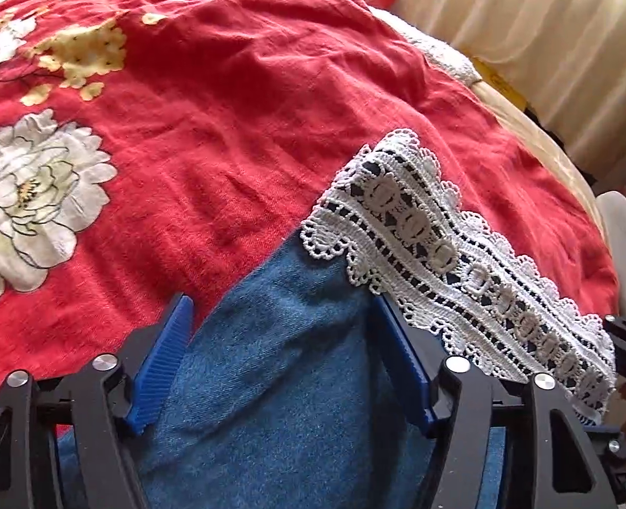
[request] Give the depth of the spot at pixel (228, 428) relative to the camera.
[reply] 8.3 centimetres
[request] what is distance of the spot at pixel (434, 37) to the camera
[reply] 105.3 centimetres
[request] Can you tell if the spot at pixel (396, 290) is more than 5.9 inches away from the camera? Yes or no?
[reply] no
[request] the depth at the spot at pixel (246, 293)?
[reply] 10.1 centimetres
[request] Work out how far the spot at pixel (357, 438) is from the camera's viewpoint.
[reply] 9.2 centimetres
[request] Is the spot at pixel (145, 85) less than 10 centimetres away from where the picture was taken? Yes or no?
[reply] no
